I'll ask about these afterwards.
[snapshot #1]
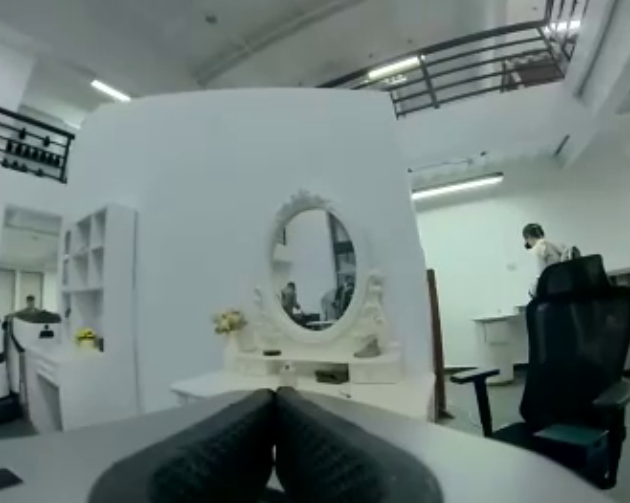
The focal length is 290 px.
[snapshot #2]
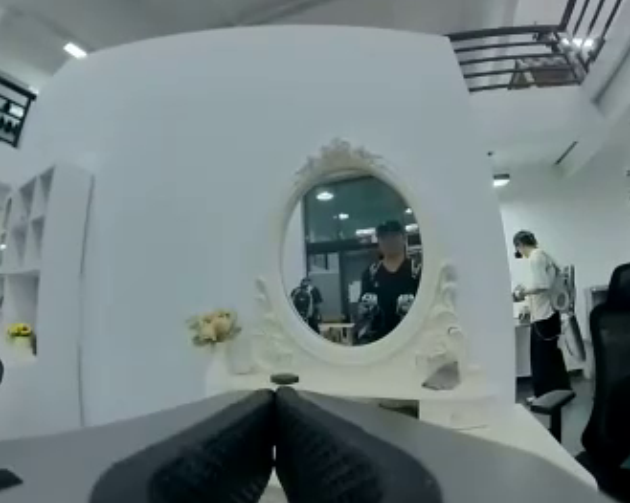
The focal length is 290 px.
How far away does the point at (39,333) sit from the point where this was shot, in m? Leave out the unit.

1.11

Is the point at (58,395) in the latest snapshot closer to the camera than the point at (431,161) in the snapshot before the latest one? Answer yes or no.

yes

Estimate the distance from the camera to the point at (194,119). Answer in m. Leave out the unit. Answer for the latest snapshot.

1.25

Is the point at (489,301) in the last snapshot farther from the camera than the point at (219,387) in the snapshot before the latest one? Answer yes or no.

no

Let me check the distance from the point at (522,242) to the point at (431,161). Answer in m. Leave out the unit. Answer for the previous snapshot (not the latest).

1.55

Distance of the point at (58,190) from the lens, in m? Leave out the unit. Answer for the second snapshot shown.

1.28

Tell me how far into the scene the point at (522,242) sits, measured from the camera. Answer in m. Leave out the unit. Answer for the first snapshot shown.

3.28

